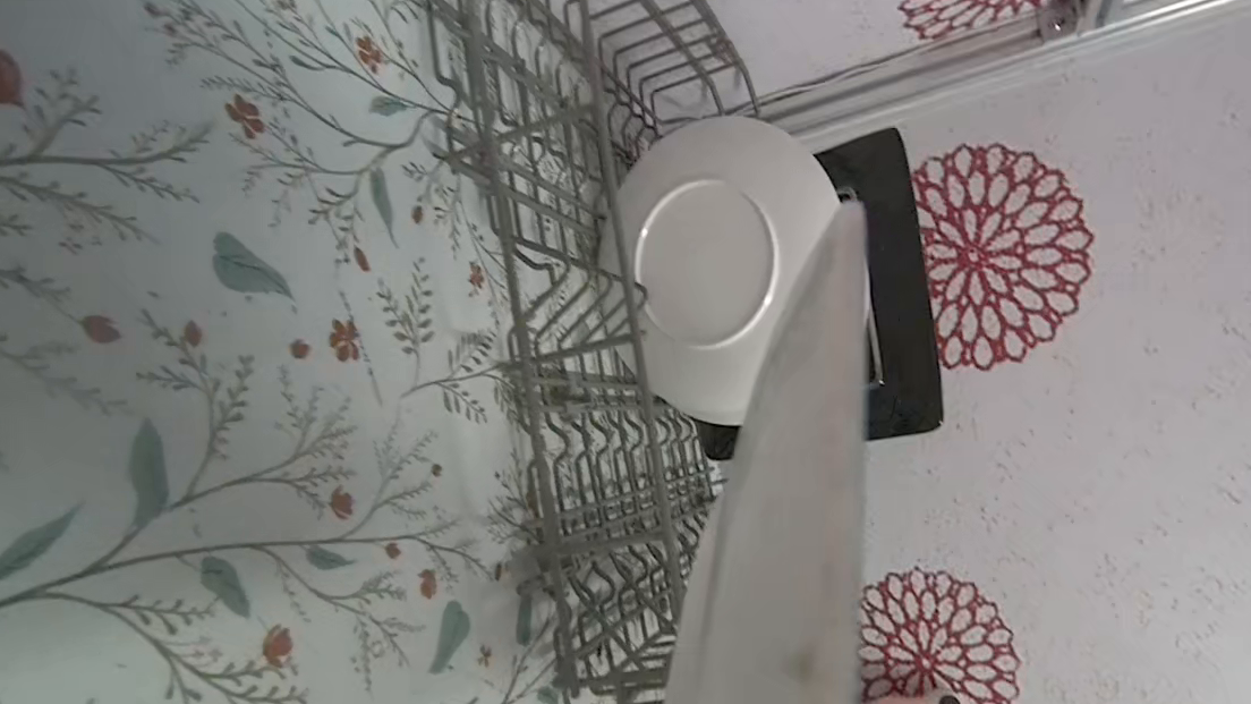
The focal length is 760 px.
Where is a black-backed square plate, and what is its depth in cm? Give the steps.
Pixel: (902, 283)
Edges: (859, 138), (912, 433)
Size in pixels = √((912 - 859)² + (433 - 138)²) = 300 px
Physical size ≈ 20.6 cm
Depth = focal length · physical size / size in pixels = 760 · 20.6 / 300 = 52.2 cm
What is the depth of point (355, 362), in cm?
28.1
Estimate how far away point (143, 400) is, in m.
0.21
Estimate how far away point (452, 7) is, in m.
0.37
